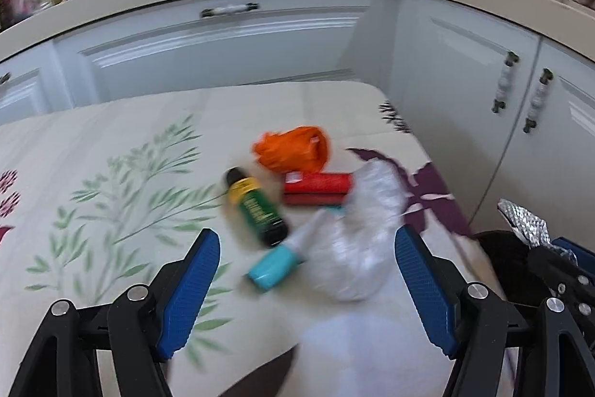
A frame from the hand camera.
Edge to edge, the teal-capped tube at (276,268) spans eighteen millimetres.
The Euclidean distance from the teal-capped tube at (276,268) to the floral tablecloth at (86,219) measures one hundred seventy-five millimetres.
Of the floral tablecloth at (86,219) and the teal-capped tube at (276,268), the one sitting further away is the floral tablecloth.
